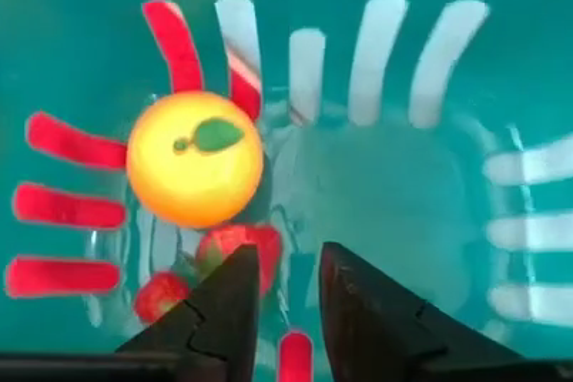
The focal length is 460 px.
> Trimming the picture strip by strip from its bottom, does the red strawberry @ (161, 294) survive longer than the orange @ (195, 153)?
No.
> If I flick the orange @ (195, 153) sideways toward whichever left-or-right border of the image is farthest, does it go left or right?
Right.
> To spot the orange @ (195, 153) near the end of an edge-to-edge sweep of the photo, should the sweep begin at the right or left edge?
Right.
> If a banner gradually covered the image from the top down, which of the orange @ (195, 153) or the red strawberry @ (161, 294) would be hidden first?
The orange.
